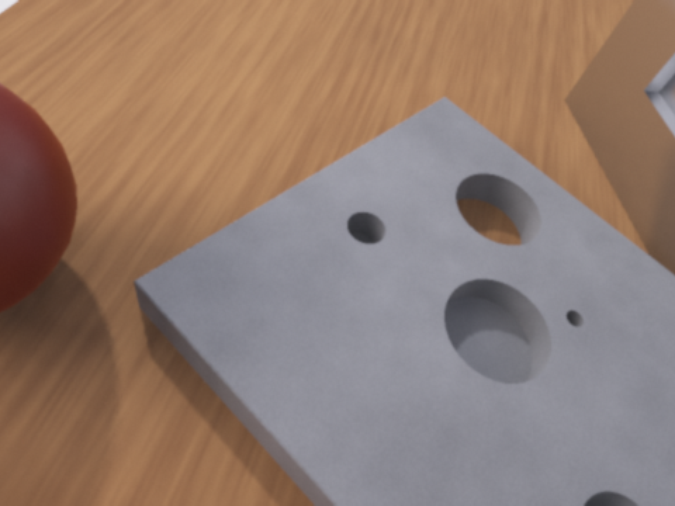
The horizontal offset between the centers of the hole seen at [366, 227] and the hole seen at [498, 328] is 2 inches.
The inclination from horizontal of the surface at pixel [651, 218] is 90 degrees.
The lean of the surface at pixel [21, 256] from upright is 7 degrees.
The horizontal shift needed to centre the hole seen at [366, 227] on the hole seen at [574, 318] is 3 inches.
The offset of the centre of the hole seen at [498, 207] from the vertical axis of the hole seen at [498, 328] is 2 inches.
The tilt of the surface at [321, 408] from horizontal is 0 degrees.
